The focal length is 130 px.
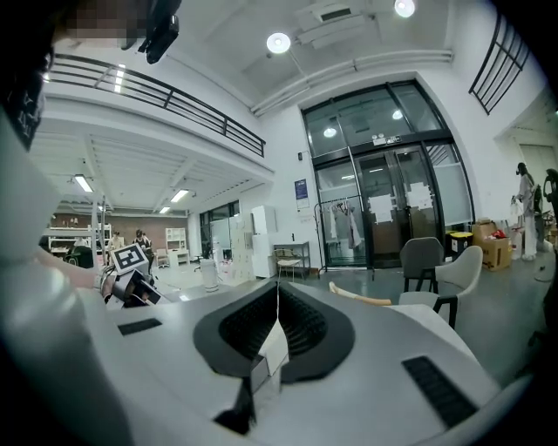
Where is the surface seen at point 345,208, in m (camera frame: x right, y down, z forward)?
(1.163, -0.188, 2.196)

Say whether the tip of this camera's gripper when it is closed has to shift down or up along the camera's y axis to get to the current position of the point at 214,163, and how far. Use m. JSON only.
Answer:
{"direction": "up", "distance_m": 1.038}

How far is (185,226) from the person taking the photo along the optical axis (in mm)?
5392

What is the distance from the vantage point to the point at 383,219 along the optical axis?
7.247 feet

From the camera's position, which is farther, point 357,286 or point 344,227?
point 344,227

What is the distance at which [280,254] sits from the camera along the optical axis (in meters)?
2.855

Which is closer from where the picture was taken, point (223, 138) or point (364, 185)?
point (223, 138)

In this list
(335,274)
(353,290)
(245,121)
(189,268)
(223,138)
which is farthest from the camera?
(189,268)

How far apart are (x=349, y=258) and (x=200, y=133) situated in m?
3.563

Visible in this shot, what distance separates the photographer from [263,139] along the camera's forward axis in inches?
138.56

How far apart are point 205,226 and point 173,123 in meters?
4.435

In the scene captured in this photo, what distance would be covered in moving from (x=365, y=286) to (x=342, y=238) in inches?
44.86

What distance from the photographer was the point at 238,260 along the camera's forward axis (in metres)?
3.323

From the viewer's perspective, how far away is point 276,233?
311.1cm

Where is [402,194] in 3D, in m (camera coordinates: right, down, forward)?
(2.372, -0.477, 1.996)

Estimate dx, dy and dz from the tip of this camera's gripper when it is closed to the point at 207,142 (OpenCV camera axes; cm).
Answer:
(-117.6, -129.8, 168.9)

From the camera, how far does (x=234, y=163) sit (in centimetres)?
226.5

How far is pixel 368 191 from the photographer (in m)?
2.377

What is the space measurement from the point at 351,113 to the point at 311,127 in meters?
1.100

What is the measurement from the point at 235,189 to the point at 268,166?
1.480 m

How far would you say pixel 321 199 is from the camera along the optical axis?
115.49 inches

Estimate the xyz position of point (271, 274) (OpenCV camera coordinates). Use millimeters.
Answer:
(-186, 1204, 2713)

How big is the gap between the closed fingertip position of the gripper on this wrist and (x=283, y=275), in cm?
281.3

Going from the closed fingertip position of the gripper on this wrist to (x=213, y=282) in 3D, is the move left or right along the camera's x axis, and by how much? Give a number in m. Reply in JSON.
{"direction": "left", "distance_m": 0.362}

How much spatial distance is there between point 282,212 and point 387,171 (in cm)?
246.0

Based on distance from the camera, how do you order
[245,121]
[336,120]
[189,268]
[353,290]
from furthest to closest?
1. [189,268]
2. [245,121]
3. [336,120]
4. [353,290]

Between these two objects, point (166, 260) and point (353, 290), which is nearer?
point (353, 290)
